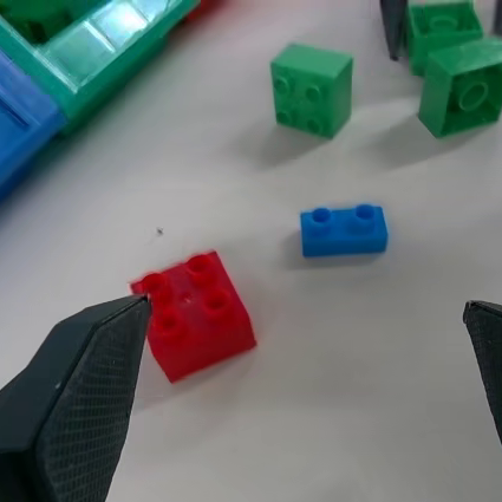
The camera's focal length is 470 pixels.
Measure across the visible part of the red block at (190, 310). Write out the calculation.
Actual size ~ 3.6 cm
Endpoints: (172, 267), (213, 363)
Size in the image = sqrt((213 - 172)**2 + (363 - 267)**2) = 104 px
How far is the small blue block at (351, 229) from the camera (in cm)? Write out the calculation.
Actual size ~ 3.1 cm
Endpoints: (301, 233), (386, 227)
Size in the image = sqrt((386 - 301)**2 + (233 - 227)**2) = 85 px
Depth = focal length * actual size / size in the image = 470 * 3.1 / 85 = 17.1 cm
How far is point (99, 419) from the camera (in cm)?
7.3
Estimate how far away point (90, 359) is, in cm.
7.0
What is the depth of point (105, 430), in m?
0.07
